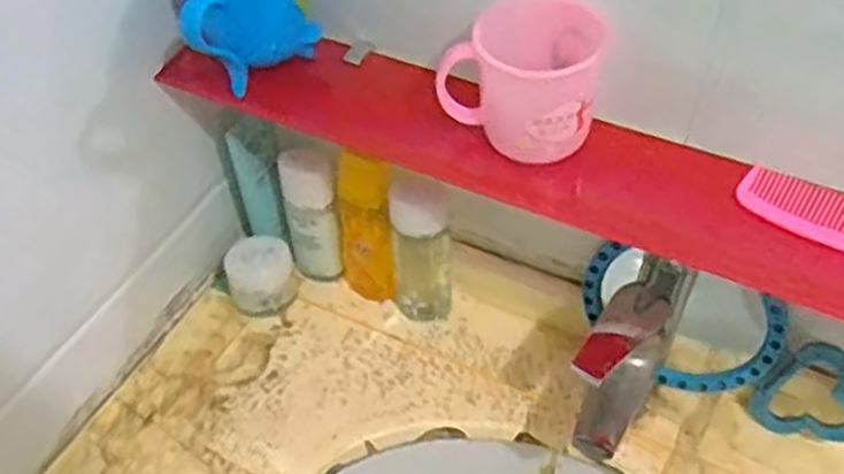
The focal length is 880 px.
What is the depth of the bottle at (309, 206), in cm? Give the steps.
Edges: (302, 148), (318, 279)
Actual size ≈ 12.1 cm
Size in pixels = √((318 - 302)² + (279 - 148)²) = 132 px
Depth = focal length · actual size / size in pixels = 880 · 12.1 / 132 = 80.7 cm
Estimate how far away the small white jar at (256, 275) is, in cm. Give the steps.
Edges: (260, 235), (260, 316)
Actual size ≈ 7.5 cm
Size in pixels = 316 - 235 = 81 px
Depth = focal length · actual size / size in pixels = 880 · 7.5 / 81 = 81.5 cm
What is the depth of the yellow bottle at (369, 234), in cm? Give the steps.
Edges: (361, 154), (368, 299)
Actual size ≈ 13.0 cm
Size in pixels = √((368 - 361)² + (299 - 154)²) = 145 px
Depth = focal length · actual size / size in pixels = 880 · 13.0 / 145 = 78.9 cm
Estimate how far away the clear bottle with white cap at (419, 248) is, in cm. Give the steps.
Edges: (415, 174), (424, 321)
Actual size ≈ 12.9 cm
Size in pixels = √((424 - 415)² + (321 - 174)²) = 147 px
Depth = focal length · actual size / size in pixels = 880 · 12.9 / 147 = 77.2 cm
